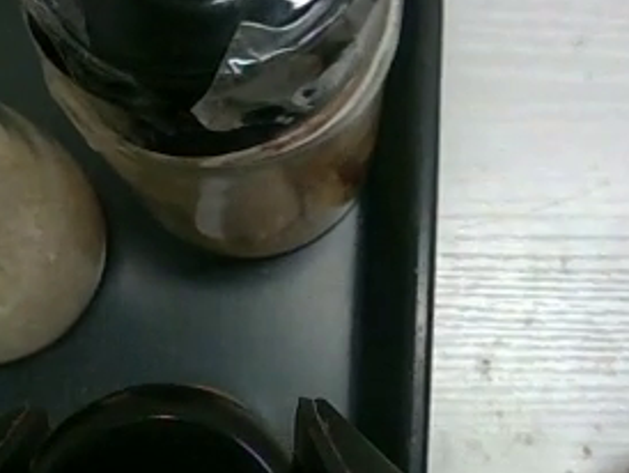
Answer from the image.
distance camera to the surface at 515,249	9.2 inches
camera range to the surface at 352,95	5.9 inches
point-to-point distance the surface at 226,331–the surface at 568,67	4.3 inches
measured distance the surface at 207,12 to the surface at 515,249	5.2 inches
